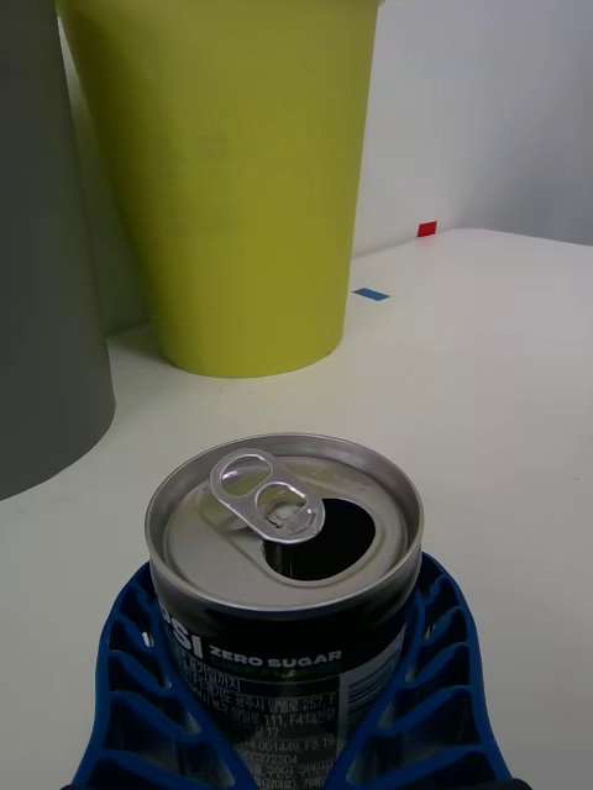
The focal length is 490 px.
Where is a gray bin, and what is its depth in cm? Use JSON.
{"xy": [43, 247], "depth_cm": 22.8}
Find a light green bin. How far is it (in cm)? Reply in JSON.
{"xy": [234, 173], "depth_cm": 27.9}
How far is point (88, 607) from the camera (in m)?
0.196
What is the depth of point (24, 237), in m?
0.217
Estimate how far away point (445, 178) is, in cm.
67.7
